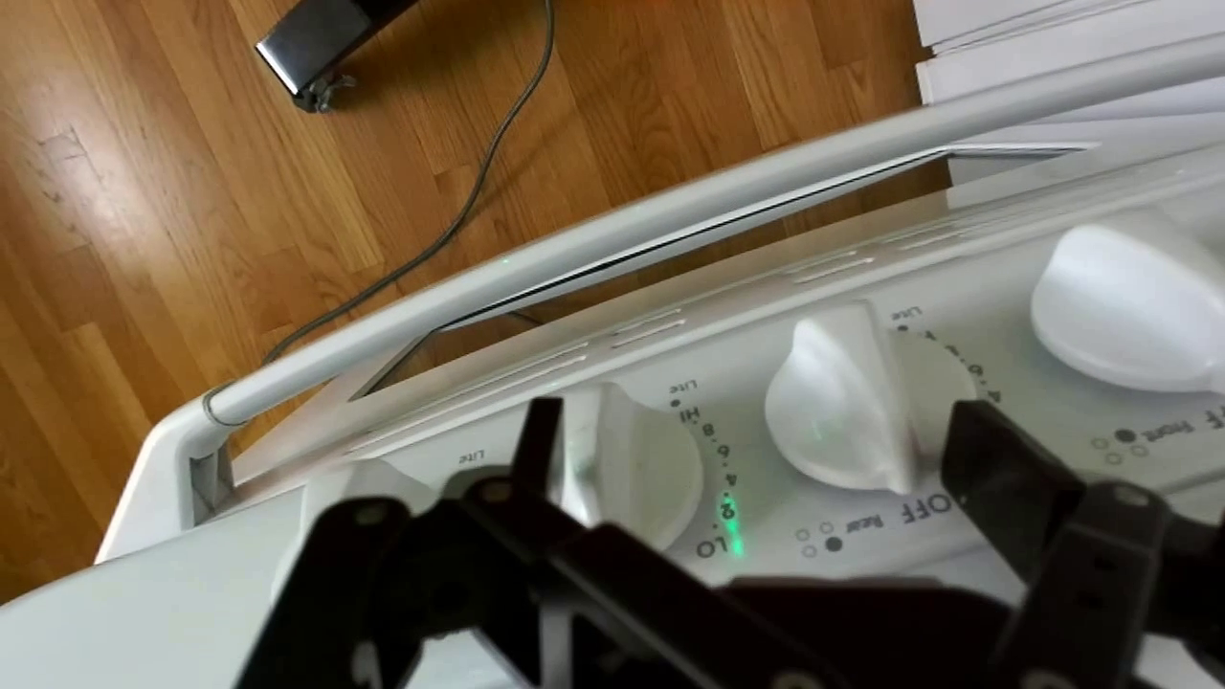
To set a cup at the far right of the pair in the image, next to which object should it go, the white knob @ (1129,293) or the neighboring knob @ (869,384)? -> The white knob
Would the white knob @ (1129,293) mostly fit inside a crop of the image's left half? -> No
